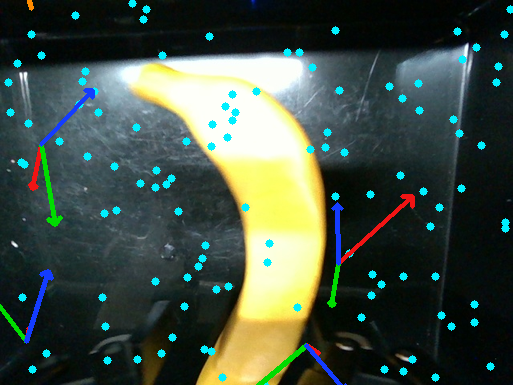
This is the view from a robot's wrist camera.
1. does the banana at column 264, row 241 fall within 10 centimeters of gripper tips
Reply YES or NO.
YES.
